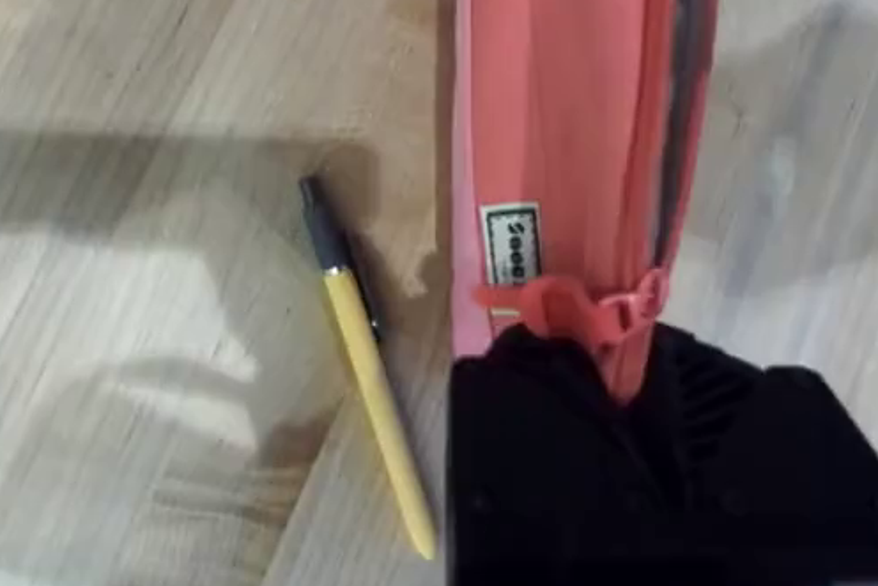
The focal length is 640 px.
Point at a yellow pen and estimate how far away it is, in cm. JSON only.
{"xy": [358, 323], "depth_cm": 22.5}
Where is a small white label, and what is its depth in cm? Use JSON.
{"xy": [510, 229], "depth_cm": 19.1}
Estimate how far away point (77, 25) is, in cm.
19.8
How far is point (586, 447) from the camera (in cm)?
13.6
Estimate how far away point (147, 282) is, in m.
0.21
